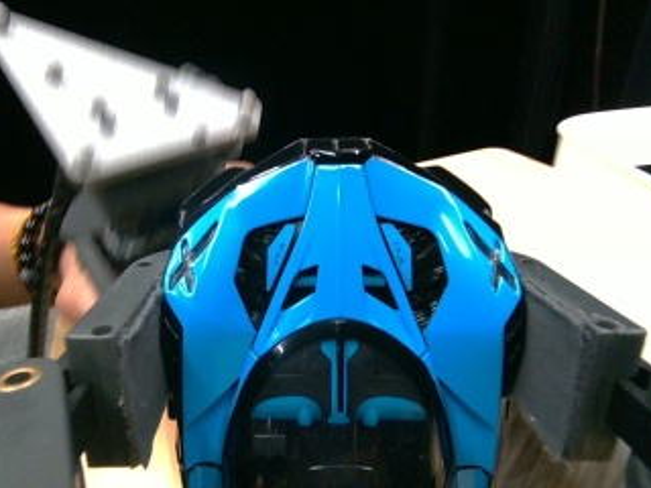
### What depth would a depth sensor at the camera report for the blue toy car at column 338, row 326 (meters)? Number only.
0.071

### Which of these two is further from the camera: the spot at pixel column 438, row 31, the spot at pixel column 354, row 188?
spot at pixel column 438, row 31

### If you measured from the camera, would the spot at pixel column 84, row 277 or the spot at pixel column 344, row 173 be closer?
spot at pixel column 344, row 173

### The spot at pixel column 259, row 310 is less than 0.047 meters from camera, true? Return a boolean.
False

